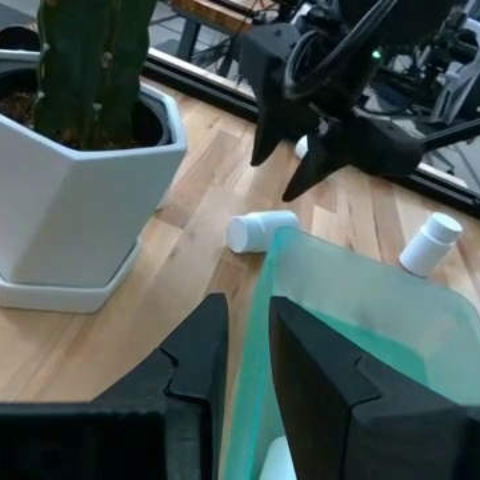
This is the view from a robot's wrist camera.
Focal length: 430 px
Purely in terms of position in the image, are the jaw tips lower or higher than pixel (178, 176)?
lower

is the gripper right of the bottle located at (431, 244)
no

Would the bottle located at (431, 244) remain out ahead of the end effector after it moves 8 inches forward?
yes

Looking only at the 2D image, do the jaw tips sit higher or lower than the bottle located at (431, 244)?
lower

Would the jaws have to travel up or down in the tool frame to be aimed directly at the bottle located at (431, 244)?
down

